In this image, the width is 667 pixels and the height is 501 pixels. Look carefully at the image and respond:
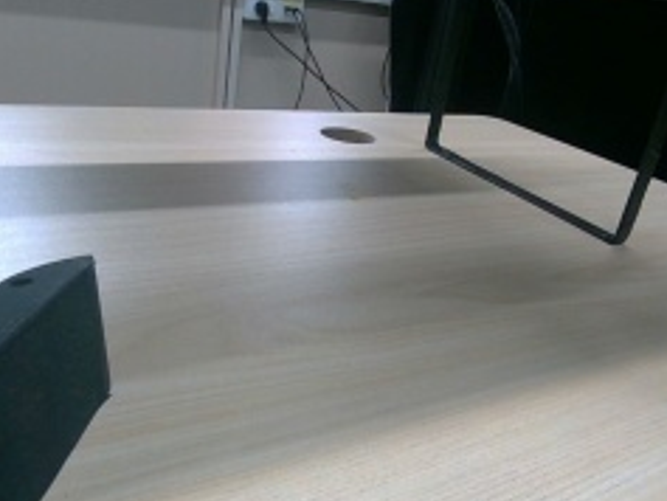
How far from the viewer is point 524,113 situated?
1504 millimetres

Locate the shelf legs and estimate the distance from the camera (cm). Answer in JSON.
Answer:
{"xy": [527, 195], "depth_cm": 57.1}

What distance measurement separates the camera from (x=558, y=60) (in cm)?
140.2

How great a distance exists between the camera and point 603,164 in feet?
2.514

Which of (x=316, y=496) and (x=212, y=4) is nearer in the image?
(x=316, y=496)

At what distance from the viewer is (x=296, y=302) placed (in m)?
0.330

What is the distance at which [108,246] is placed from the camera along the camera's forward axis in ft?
1.193

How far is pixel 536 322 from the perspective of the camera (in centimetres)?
35.2

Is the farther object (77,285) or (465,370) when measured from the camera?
(465,370)

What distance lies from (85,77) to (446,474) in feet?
5.361

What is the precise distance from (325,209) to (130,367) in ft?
0.784

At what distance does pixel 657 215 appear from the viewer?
59.0cm

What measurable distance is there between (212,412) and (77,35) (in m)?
1.570

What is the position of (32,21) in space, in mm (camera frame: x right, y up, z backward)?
(-741, 565, -1489)

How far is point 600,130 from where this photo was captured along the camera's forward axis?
4.348ft

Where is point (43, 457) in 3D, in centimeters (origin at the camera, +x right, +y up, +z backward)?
(-3.6, -2.5, -7.6)

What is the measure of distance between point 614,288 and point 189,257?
0.928 ft

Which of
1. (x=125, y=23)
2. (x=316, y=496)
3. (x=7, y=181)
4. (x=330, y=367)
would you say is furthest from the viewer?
(x=125, y=23)
